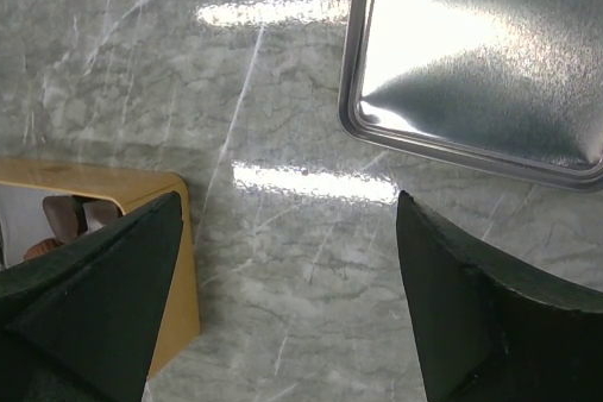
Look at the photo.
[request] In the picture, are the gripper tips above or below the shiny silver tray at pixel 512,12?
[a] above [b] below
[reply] b
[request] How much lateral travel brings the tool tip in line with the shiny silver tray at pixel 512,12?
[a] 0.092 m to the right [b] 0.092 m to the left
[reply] a
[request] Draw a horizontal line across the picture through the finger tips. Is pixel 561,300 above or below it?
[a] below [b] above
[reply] a
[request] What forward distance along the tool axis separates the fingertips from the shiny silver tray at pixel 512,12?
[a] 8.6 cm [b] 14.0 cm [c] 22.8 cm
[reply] a
